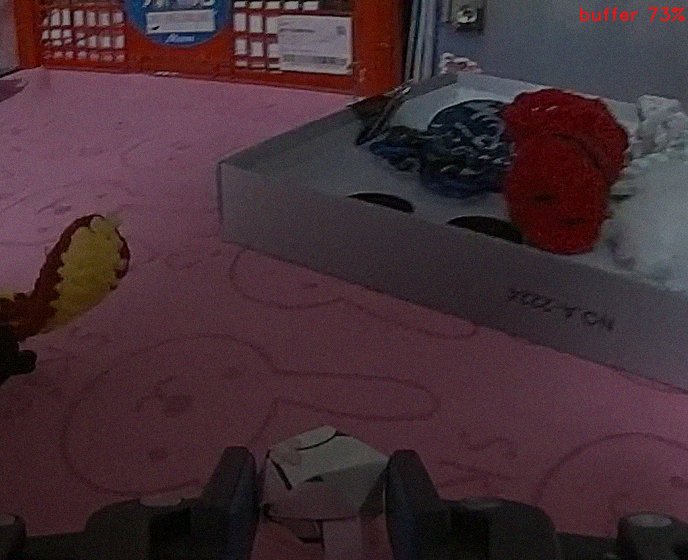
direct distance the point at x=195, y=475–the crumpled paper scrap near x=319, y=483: 8.1 cm
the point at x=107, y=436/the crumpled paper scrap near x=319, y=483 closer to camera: the crumpled paper scrap near x=319, y=483
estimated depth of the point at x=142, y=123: 49.4 cm
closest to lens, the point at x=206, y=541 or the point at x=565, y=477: the point at x=206, y=541
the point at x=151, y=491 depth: 19.8 cm
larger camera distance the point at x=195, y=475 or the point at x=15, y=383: the point at x=15, y=383
